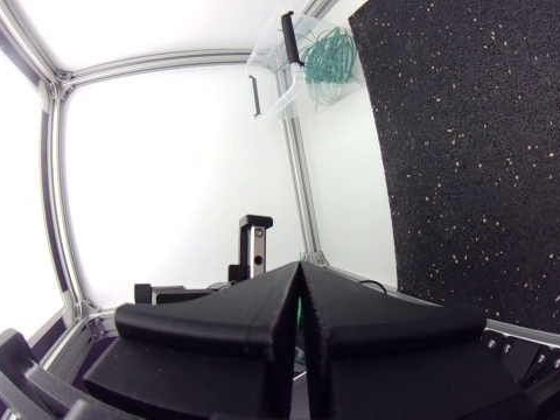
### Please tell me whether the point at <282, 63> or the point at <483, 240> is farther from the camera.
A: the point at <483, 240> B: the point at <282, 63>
B

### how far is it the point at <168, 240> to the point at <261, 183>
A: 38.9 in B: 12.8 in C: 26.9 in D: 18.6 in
B

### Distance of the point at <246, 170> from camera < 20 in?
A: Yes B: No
B

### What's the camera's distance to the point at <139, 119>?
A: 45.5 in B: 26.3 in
B

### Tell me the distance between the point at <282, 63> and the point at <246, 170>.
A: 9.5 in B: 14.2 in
B

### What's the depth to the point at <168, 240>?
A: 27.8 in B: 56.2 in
A

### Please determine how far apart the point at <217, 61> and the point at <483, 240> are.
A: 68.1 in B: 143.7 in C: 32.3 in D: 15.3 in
C

